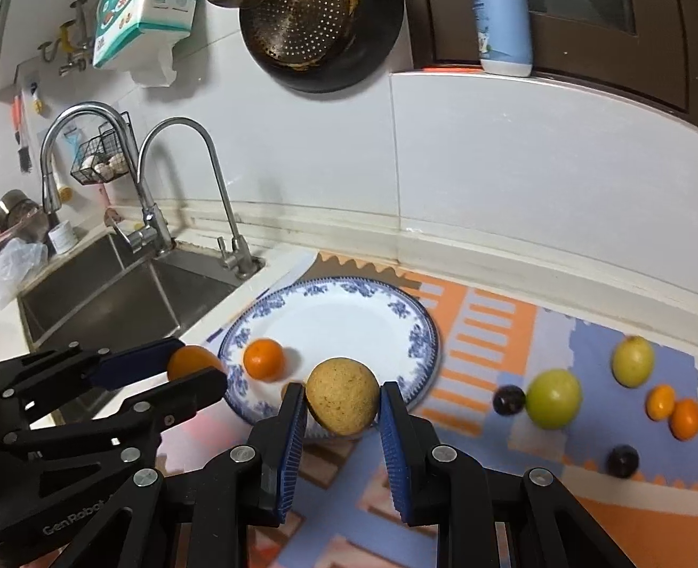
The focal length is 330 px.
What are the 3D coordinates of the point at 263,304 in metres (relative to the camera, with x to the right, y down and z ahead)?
(-0.101, 0.023, 0.379)

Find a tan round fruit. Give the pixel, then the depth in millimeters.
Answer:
(344,402), 101 millimeters

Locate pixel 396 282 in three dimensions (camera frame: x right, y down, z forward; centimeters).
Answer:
(5.8, -0.2, 40.0)

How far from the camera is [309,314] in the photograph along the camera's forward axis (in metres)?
0.37

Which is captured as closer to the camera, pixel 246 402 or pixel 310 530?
pixel 310 530

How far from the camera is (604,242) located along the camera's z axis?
0.29m

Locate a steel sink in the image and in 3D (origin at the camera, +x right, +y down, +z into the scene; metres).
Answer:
[124, 299], at (-0.409, 0.023, 0.498)

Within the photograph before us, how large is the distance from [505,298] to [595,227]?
0.14 metres

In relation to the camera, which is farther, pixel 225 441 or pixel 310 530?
pixel 225 441

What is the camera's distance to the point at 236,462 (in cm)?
7.0

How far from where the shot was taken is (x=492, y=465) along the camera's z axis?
0.667 feet

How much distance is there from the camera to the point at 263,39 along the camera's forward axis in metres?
0.31

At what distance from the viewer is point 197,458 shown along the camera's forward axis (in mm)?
229

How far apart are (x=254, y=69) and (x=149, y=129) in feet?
1.21

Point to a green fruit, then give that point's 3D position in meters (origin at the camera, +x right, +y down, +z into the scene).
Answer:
[553, 398], at (0.156, 0.084, 0.202)

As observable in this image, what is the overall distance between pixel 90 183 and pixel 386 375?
0.90 metres

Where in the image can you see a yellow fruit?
(633, 362)

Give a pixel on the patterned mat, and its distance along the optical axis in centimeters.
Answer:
(523, 458), 20.2 centimeters

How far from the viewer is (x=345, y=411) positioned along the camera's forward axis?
0.10 meters

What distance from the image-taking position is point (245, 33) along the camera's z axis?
12.55 inches

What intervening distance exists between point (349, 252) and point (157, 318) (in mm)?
312

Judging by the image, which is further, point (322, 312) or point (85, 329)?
point (85, 329)
